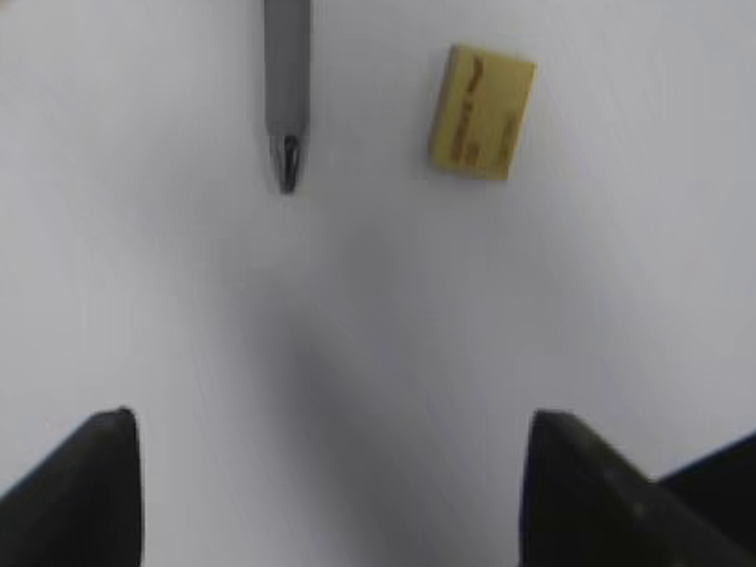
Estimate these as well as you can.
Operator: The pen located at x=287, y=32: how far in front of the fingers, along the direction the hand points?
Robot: 13.7cm
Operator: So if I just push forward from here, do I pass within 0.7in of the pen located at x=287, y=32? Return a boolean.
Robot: false
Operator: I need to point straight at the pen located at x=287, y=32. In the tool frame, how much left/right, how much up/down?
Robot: left: 1.0cm; up: 4.1cm
